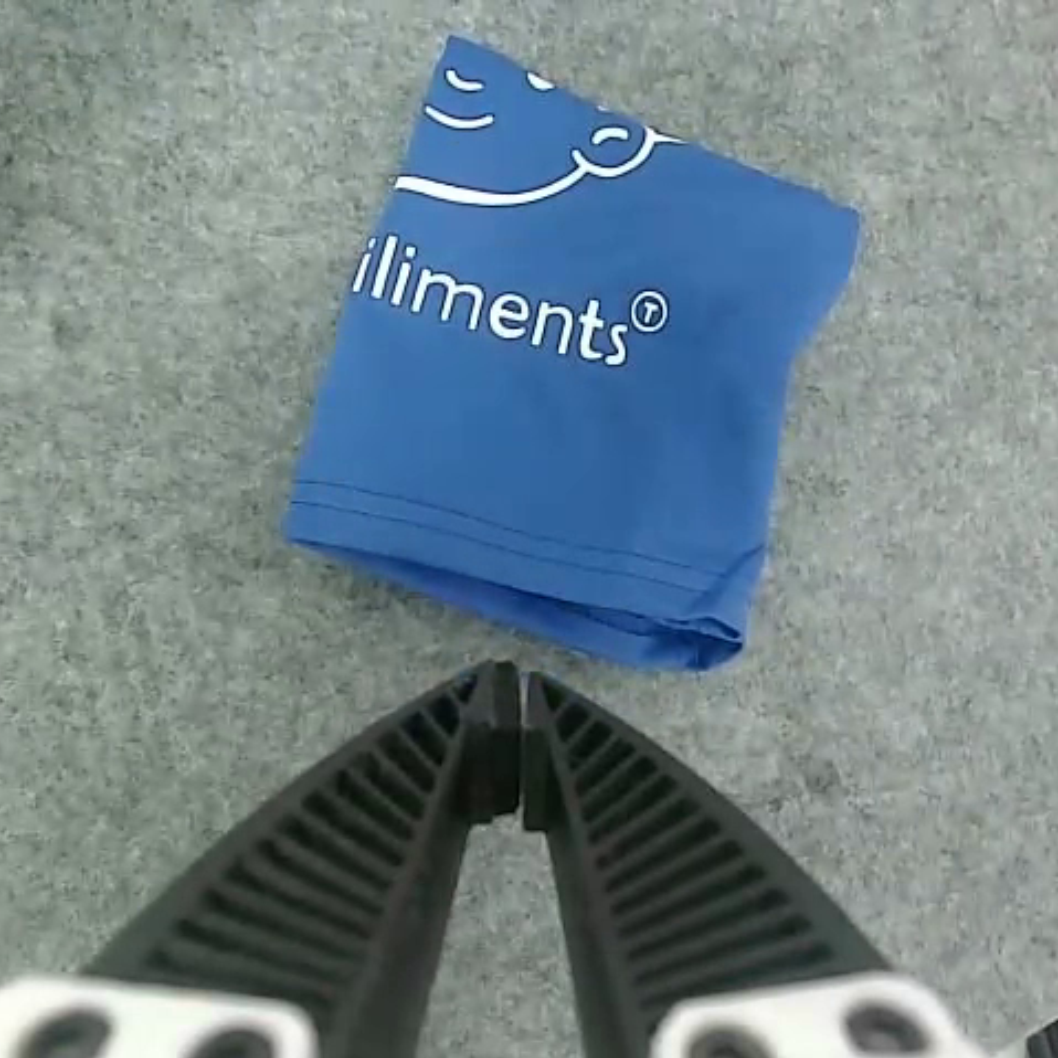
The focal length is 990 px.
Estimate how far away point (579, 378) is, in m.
0.286
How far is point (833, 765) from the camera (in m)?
0.323
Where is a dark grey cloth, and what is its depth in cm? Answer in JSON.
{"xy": [979, 716], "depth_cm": 34.1}
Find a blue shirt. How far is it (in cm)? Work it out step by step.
Location: (582, 308)
Edge pixels: (492, 618), (660, 134)
Size in the image = √((660 - 492)² + (618 - 134)²) = 512 px
Physical size ≈ 15.4 cm
Depth = focal length · physical size / size in the image = 990 · 15.4 / 512 = 29.8 cm
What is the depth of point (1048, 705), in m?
0.349
